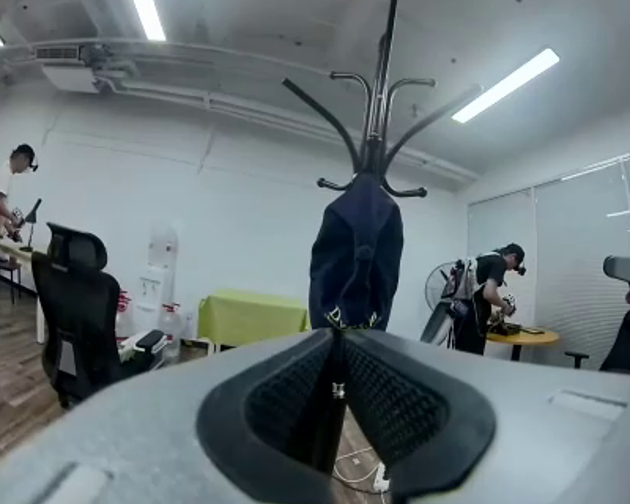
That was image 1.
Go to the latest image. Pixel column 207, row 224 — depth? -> 270cm.
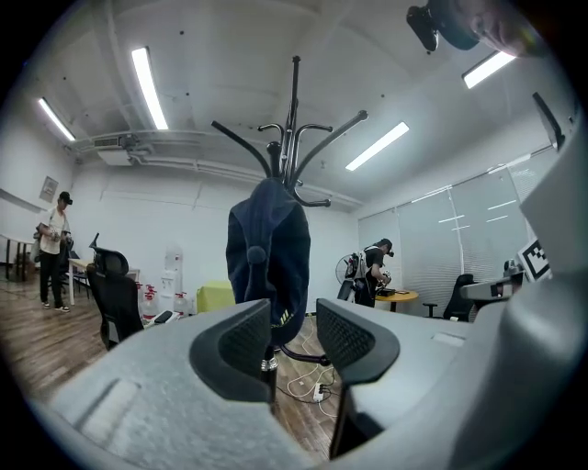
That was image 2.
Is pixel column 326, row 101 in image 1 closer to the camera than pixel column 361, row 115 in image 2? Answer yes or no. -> No.
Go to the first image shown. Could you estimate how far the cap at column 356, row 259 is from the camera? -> 27cm.
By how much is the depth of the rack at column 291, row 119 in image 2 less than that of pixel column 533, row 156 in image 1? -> 183cm.
